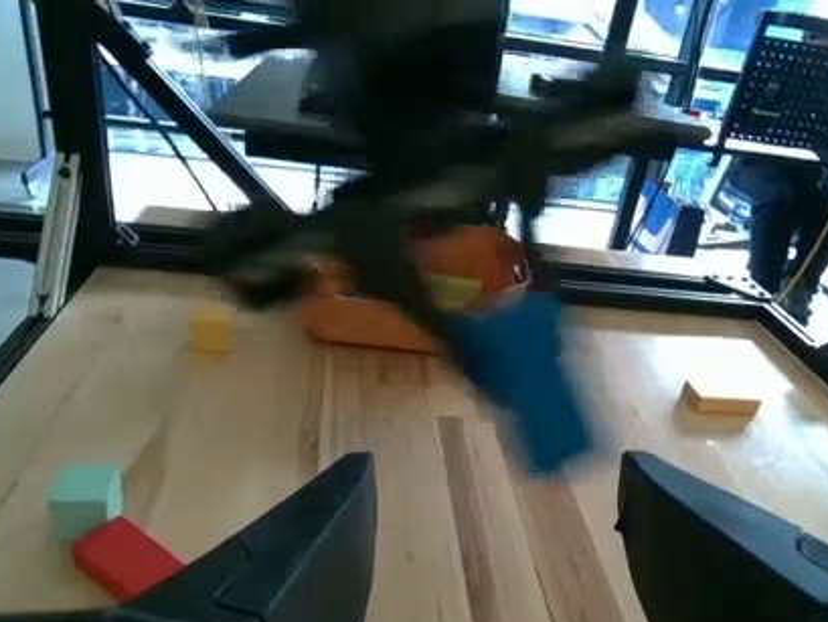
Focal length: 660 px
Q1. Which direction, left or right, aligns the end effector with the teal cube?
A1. Aligning the TCP with the teal cube requires a shift to the left.

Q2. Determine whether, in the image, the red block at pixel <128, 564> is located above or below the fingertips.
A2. The red block at pixel <128, 564> appears below the fingertips in the image.

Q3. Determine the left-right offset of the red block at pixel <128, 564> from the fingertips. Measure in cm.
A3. The left/right displacement of the red block at pixel <128, 564> relative to the tool tip is 17.3 cm to the left.

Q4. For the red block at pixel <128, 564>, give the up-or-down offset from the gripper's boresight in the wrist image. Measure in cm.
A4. Relative to where the jaws point in the wrist view, the red block at pixel <128, 564> is 15.8 cm down.

